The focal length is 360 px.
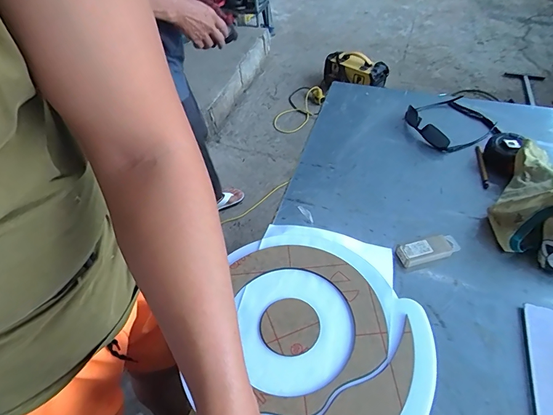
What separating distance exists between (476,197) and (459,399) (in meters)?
0.35

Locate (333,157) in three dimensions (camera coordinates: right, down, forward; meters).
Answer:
(0.117, -0.102, 0.743)

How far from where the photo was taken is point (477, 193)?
669 millimetres

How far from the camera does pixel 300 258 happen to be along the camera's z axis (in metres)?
0.52

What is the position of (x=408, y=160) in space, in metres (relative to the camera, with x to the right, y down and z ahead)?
(0.263, -0.094, 0.724)

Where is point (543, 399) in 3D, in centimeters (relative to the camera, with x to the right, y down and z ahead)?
(33.2, 23.9, 45.1)

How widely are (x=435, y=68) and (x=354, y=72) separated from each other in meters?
0.67

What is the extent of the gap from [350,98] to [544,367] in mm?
646

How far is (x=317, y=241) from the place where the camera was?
0.54 m

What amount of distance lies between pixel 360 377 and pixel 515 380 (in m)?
0.22

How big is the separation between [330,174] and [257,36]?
1974mm

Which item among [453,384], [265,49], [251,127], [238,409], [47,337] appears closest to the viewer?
[238,409]

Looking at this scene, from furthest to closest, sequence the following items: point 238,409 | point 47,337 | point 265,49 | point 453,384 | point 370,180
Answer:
point 265,49, point 370,180, point 453,384, point 47,337, point 238,409

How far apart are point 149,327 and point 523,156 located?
0.72 m

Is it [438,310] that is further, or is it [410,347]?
[438,310]

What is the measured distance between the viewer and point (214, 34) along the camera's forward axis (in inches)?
33.41

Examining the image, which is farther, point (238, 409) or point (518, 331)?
point (518, 331)

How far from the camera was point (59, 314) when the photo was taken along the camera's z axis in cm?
39.0

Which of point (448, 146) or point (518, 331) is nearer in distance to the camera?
point (518, 331)

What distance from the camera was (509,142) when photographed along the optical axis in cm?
68.8

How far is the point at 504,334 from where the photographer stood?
0.50 meters

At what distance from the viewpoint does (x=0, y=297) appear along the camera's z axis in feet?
0.98

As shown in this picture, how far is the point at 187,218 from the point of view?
279 mm
